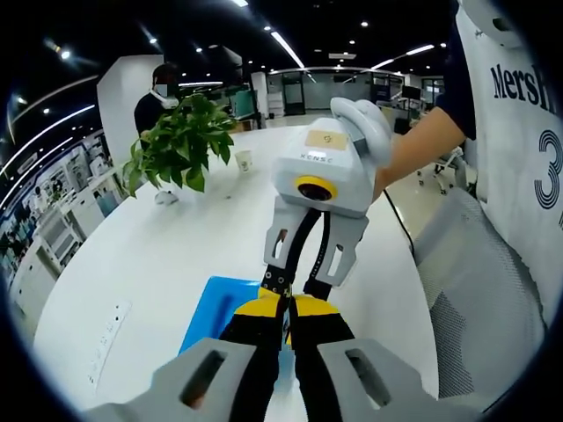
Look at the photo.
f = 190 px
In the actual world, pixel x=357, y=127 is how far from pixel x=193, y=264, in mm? Close to 392 mm.
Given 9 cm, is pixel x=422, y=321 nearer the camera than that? no
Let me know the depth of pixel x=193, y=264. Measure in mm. I'd estimate 360 mm.
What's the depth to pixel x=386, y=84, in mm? That's 4270 mm.
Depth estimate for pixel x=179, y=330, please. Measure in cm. Estimated at 23.2 cm.
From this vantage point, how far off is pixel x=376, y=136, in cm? Looks like 9.9 cm.
